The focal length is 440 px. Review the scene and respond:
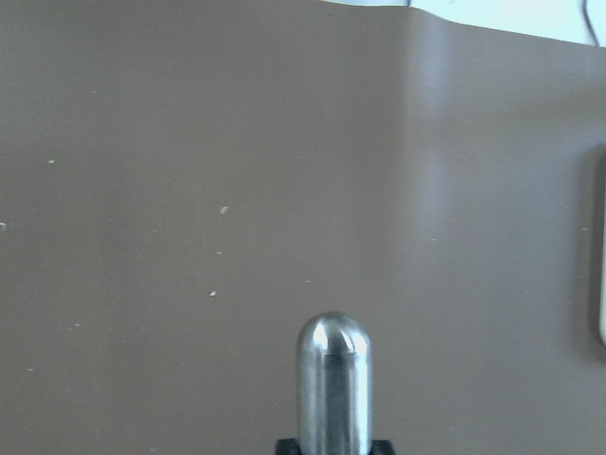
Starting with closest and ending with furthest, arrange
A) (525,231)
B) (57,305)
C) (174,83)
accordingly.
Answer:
1. (57,305)
2. (174,83)
3. (525,231)

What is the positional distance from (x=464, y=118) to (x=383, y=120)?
7.7 cm

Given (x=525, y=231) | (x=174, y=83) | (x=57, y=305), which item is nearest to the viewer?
(x=57, y=305)

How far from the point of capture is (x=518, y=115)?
416mm

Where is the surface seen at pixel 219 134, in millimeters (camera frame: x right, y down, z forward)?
(-73, -83, 381)

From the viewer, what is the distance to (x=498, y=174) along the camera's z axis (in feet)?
1.343

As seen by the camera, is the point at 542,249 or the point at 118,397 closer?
the point at 118,397

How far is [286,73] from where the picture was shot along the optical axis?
0.392 meters

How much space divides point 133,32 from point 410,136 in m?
0.259

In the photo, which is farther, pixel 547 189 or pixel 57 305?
pixel 547 189

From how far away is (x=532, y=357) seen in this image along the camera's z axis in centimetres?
40.1

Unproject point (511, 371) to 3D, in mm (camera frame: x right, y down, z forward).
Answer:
(188, 127, 398)

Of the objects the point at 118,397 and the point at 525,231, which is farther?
the point at 525,231

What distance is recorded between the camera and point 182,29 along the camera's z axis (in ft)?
1.259

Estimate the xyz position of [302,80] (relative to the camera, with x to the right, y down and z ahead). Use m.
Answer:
(-0.001, -0.134, 0.394)

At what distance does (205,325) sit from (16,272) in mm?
156

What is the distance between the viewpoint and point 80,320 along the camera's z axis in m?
0.355

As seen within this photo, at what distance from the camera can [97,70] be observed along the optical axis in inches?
14.64

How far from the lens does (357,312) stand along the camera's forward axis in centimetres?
38.4

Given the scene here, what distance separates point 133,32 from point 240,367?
299mm

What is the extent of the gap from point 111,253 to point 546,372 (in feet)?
1.307

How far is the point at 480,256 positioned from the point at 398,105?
157mm

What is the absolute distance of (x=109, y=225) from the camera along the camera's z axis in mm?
364
